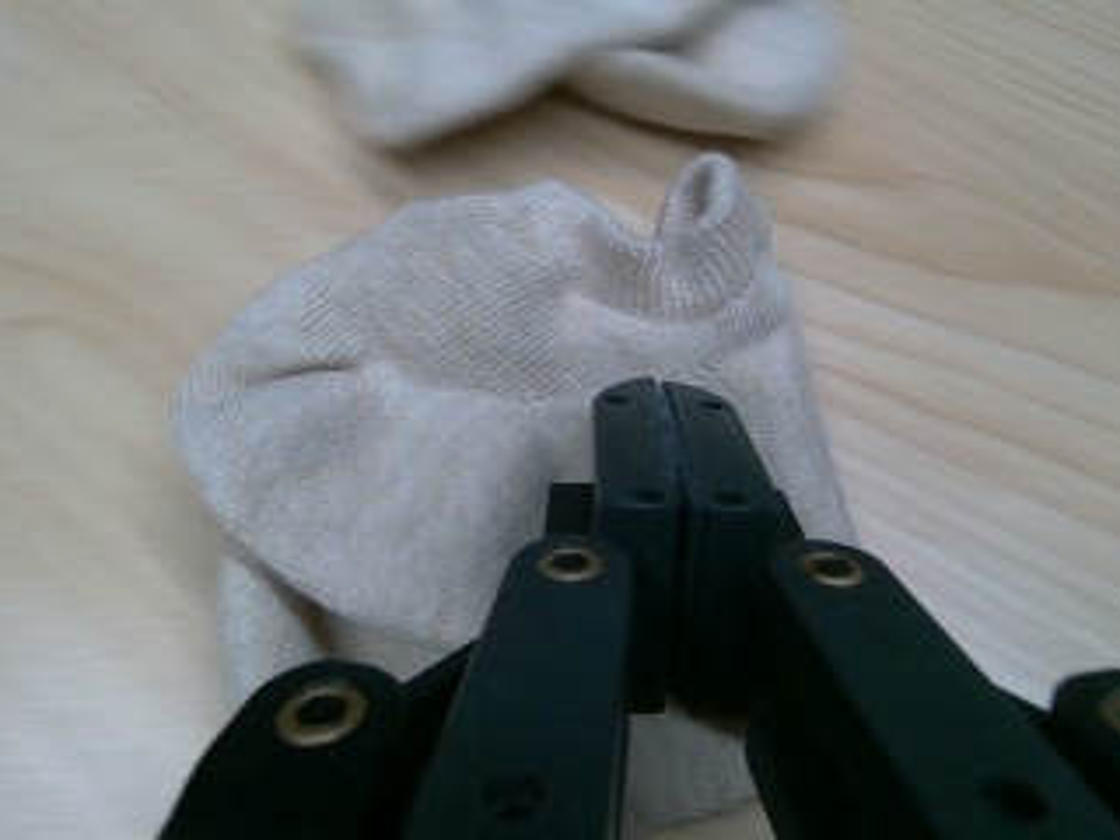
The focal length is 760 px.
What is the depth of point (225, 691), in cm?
9.4
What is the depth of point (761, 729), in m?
0.07
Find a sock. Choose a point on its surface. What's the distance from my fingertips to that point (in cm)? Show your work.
Where the fingertips would meet: at (654, 463), depth ≈ 11.2 cm
Sock: at (379, 421), depth ≈ 9.7 cm
Forward = object depth − fingertip depth = 9.7 − 11.2 = -1.5 cm
Right of the fingertips ≈ -3.6 cm
Down from the fingertips ≈ -0.6 cm
Distance = √(forward² + right² + down²) = √((-1.5)² + (-3.6)² + (-0.6)²) = 3.9 cm
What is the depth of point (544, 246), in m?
0.11
